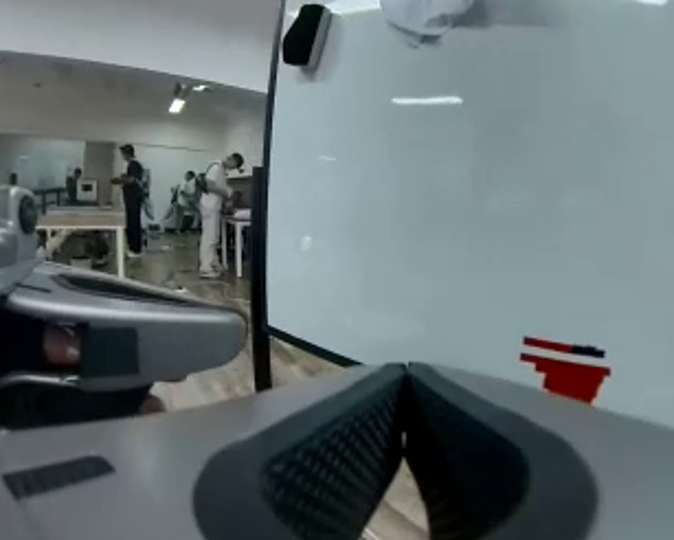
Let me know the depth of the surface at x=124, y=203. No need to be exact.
4.69 m
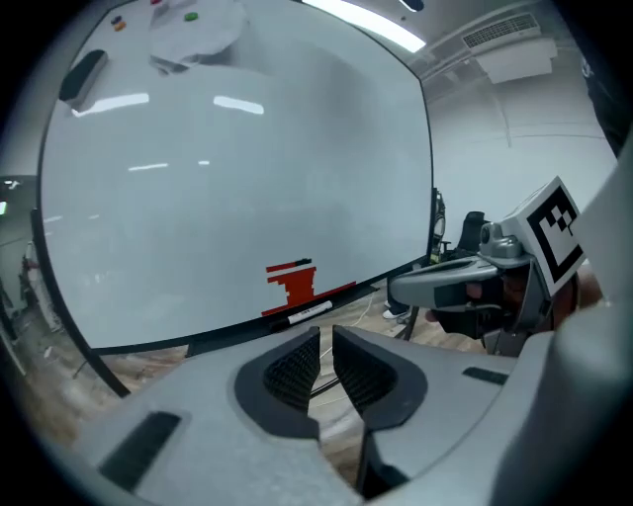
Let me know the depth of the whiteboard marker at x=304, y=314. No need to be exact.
0.30 m
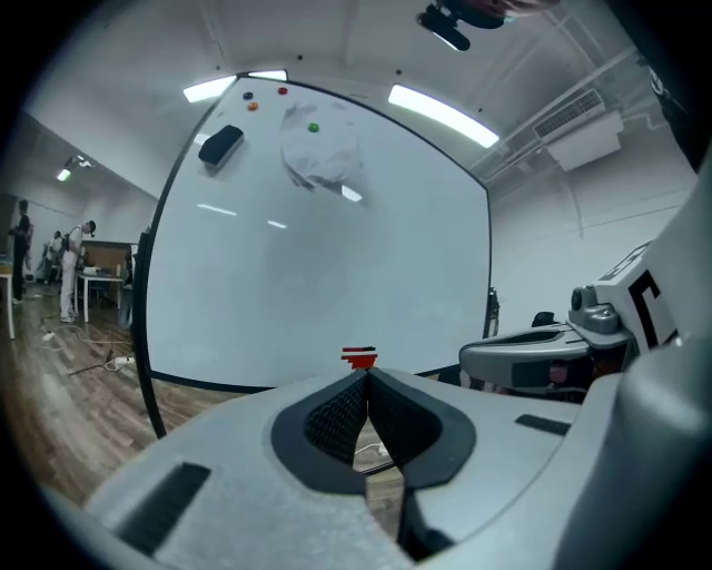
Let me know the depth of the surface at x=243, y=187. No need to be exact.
0.31 m
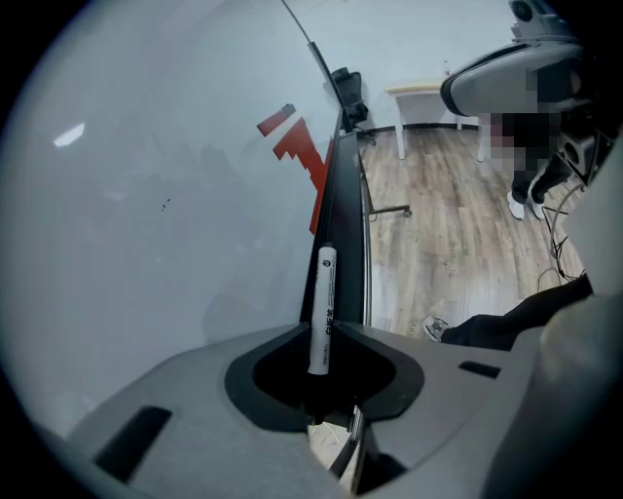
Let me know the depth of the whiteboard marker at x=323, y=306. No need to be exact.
0.11 m
